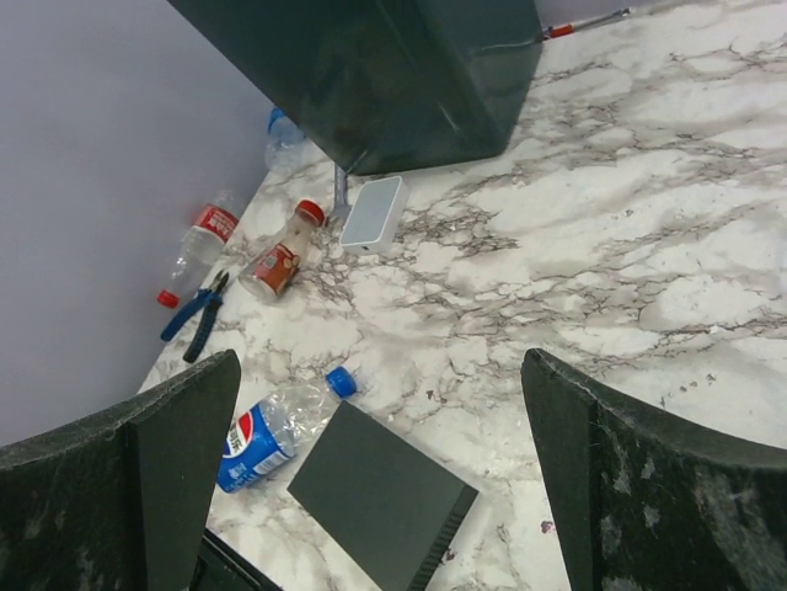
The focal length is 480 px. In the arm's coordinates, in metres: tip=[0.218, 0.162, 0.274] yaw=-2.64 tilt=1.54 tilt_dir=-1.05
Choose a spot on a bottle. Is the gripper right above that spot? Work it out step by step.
Bottle: at (288, 419)
Going straight down, the gripper lands at: (594, 528)
Error right in the picture ≈ -0.265 m
Error up in the picture ≈ 0.130 m
Picture right, in the arm's axes = (cos(yaw), sin(yaw)) = (cos(-2.64), sin(-2.64)) = (-0.877, -0.481)
Picture up, in the arm's axes = (-sin(yaw), cos(yaw)) = (0.481, -0.877)
Move = error right × picture right + error up × picture up = -0.265 × (-0.877, -0.481) + 0.130 × (0.481, -0.877) = (0.295, 0.013) m
New position = tip + move = (0.218, 0.162) + (0.295, 0.013) = (0.513, 0.175) m
Distance to move = √(0.295² + 0.013²) = 0.295 m
Lined up (within 0.02 m)? 0.295 ≥ 0.02, so no
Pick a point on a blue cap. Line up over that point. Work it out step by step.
Blue cap: at (340, 381)
Going straight down, the gripper lands at: (594, 528)
Error right in the picture ≈ -0.206 m
Error up in the picture ≈ 0.159 m
Picture right, in the arm's axes = (cos(yaw), sin(yaw)) = (cos(-2.64), sin(-2.64)) = (-0.877, -0.481)
Picture up, in the arm's axes = (-sin(yaw), cos(yaw)) = (0.481, -0.877)
Move = error right × picture right + error up × picture up = -0.206 × (-0.877, -0.481) + 0.159 × (0.481, -0.877) = (0.257, -0.040) m
New position = tip + move = (0.218, 0.162) + (0.257, -0.040) = (0.475, 0.122) m
Distance to move = √(0.257² + (-0.040)²) = 0.260 m
Lined up before the move (within 0.02 m)? 0.260 ≥ 0.02, so no
